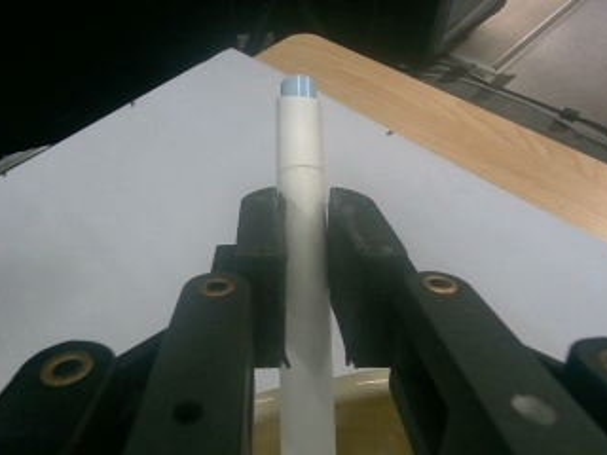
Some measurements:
A straight line from point (441, 71) to the white pen near (302, 171) would be 171.9 cm long.
Comparing point (509, 126) and the white pen near (302, 171), the more distant object is point (509, 126).
Looking at point (441, 71) and point (251, 152), what sits nearer the lens is point (251, 152).
Seen from the camera, point (564, 61) lies at a depth of 167.1 cm.
Relative to the camera, point (454, 129) sits at a depth of 37.9 cm.
Measured in 3D, the distance from point (509, 126) to point (348, 67) is 17.0 cm.
Looking through the camera, point (348, 67) is about 44.3 cm away.
Point (131, 192) appears at a camera distance of 31.0 cm.
